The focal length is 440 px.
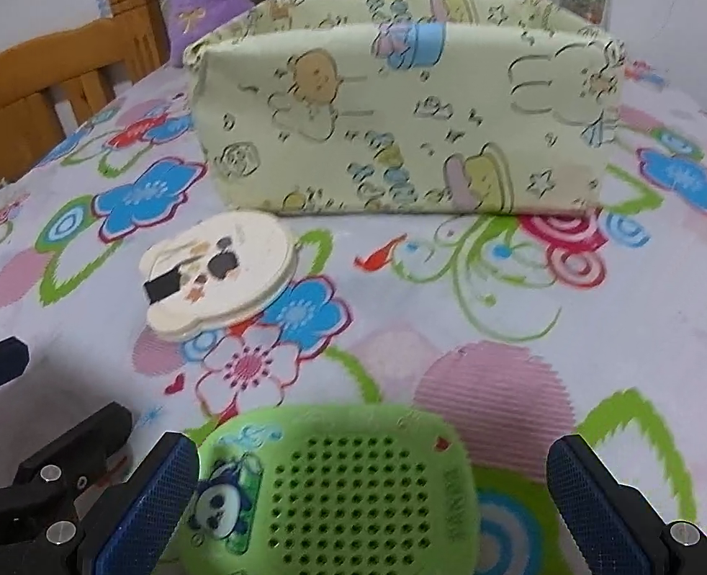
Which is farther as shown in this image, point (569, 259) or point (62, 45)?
point (62, 45)

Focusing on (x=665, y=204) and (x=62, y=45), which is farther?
(x=62, y=45)

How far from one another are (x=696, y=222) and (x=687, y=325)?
0.094m

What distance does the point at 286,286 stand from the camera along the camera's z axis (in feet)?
0.640

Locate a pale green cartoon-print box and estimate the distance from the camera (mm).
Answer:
(404, 132), 185 mm

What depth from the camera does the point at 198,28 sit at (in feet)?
1.594

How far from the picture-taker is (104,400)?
160mm

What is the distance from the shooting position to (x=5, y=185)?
77.4cm

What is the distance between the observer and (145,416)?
153 millimetres

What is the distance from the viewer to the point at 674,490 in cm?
10.9

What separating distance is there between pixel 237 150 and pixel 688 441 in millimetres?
228

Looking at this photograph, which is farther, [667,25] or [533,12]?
[667,25]

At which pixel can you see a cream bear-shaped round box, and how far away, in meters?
(217, 272), 0.194 meters

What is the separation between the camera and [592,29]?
0.547 feet

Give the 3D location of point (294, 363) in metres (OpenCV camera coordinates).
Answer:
(-0.022, 0.028, 0.165)

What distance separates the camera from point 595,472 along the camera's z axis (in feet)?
0.273

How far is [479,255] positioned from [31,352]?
23.0cm

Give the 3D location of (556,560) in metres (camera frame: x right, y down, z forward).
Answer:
(0.060, 0.080, 0.103)

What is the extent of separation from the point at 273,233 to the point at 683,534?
0.196m
